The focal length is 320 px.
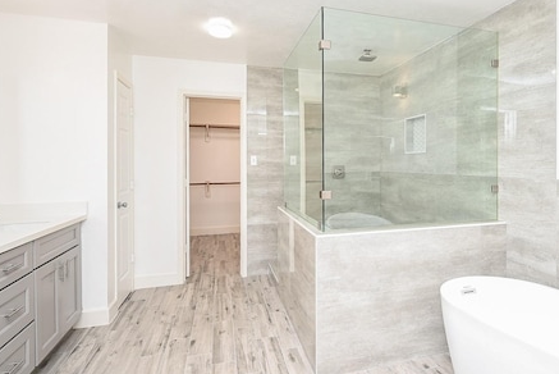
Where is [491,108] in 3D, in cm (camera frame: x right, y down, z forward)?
(168, -62, 227)

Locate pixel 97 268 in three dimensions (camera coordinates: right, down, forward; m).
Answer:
(-1.46, 0.65, 3.02)

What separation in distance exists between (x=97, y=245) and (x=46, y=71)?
57.2 inches

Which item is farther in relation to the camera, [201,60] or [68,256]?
[201,60]

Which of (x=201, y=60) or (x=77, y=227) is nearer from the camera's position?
(x=77, y=227)

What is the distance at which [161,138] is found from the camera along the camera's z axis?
382 centimetres

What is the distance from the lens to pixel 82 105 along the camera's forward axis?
9.47 ft

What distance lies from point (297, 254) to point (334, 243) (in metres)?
0.58

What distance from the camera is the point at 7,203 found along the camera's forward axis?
113 inches

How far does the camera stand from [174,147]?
12.6 feet

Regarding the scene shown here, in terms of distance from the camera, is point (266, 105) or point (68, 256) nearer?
point (68, 256)

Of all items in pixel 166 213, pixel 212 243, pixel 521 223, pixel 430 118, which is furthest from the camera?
pixel 212 243

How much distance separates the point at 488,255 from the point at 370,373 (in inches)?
46.6

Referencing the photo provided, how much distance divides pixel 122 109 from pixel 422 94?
9.31 feet

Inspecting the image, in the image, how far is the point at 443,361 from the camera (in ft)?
6.97

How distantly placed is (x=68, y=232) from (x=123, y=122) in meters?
1.18

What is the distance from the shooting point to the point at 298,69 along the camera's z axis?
291 centimetres

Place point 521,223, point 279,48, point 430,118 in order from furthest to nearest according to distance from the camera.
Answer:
point 279,48 → point 430,118 → point 521,223

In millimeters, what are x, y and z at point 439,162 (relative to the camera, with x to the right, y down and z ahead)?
(1375, -216, 2565)

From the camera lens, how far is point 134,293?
375cm

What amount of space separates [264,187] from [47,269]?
213cm

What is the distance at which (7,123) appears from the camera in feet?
9.30

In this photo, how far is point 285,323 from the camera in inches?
113
